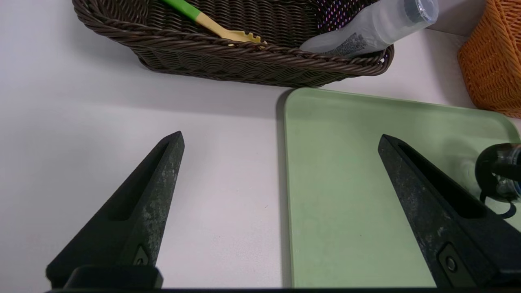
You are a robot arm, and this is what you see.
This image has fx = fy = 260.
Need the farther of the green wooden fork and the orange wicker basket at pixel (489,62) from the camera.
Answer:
Probably the orange wicker basket.
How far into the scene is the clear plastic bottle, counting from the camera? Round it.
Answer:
0.24 m from the camera.
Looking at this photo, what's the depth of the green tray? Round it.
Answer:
Approximately 0.30 m.
